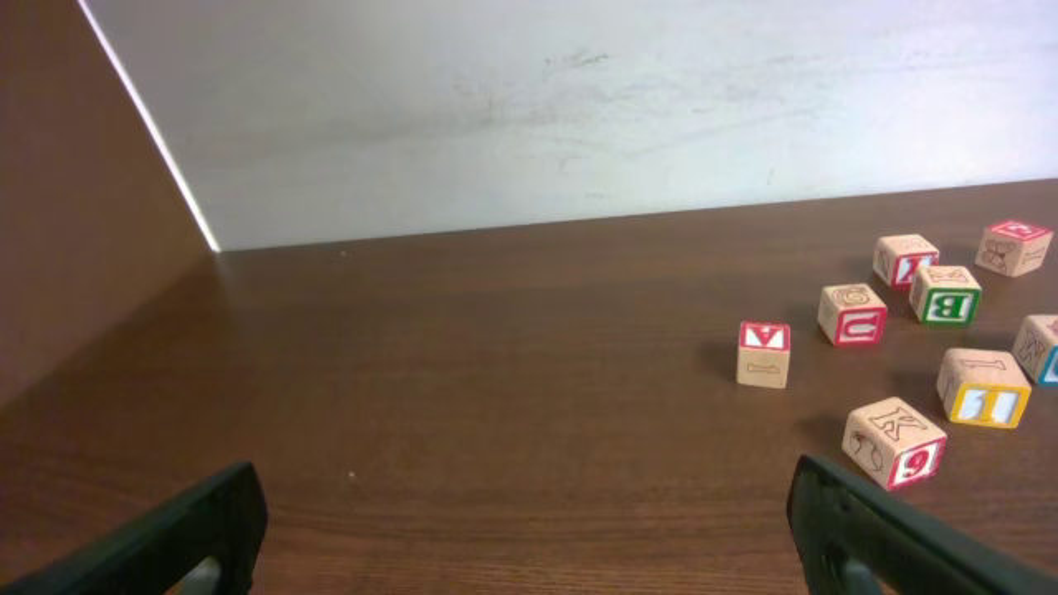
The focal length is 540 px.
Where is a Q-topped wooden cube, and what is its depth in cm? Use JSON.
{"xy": [982, 385], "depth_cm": 28.4}
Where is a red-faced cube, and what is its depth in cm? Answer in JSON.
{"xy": [853, 313], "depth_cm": 35.6}
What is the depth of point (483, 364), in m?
0.417
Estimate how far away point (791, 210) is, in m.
0.566
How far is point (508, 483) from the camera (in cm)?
31.2
